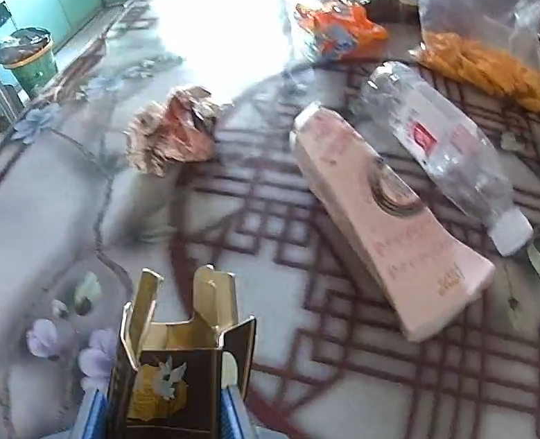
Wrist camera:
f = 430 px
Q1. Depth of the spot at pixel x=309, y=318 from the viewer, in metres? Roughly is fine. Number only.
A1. 0.26

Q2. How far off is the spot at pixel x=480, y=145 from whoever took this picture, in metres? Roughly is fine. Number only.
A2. 0.29

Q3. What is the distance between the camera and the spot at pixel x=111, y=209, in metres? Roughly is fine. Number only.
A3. 0.32

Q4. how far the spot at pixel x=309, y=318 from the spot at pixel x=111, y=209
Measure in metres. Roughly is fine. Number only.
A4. 0.18

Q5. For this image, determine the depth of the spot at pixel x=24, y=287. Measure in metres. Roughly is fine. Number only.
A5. 0.28

